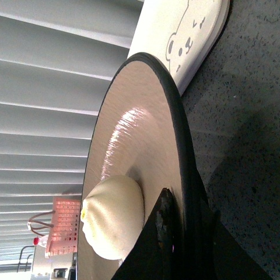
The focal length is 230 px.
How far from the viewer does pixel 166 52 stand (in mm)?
307

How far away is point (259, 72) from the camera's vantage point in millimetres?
145

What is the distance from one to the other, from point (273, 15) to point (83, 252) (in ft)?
0.868

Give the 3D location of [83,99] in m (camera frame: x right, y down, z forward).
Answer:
(-0.167, -0.119, 0.706)

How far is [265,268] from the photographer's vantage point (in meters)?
0.122

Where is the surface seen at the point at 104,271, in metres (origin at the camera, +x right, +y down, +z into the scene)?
(-0.033, 0.121, 0.214)

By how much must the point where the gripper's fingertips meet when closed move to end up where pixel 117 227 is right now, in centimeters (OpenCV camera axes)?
(-2.8, 3.2, 5.0)

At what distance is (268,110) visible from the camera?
5.27 inches

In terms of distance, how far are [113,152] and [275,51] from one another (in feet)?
0.511

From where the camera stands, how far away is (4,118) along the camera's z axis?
725 millimetres

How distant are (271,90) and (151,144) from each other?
80 mm

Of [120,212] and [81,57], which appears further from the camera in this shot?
[81,57]

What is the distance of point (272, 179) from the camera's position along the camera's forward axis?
125 millimetres

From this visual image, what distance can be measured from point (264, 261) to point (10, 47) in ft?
1.978

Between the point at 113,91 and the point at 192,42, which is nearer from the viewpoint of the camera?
the point at 113,91

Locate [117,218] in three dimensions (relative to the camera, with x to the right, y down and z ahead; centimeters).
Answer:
(-1.4, 5.1, 15.1)

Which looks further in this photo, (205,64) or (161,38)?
(161,38)

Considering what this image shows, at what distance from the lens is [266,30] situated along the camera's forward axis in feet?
0.469

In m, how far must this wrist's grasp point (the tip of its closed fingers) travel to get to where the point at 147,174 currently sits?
0.063

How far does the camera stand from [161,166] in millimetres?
140

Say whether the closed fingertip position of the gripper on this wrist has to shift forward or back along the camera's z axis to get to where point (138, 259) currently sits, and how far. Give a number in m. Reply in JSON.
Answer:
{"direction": "back", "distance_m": 0.039}

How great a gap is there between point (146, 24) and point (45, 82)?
363 millimetres

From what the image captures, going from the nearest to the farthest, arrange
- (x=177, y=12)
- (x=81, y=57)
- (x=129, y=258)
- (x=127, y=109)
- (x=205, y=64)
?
1. (x=129, y=258)
2. (x=127, y=109)
3. (x=205, y=64)
4. (x=177, y=12)
5. (x=81, y=57)

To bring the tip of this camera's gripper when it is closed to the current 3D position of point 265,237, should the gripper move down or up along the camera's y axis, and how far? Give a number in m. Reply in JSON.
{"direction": "down", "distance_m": 0.031}

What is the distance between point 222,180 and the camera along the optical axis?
0.553 feet

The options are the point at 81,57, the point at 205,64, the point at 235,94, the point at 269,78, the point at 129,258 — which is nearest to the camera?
the point at 129,258

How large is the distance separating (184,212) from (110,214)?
8.9cm
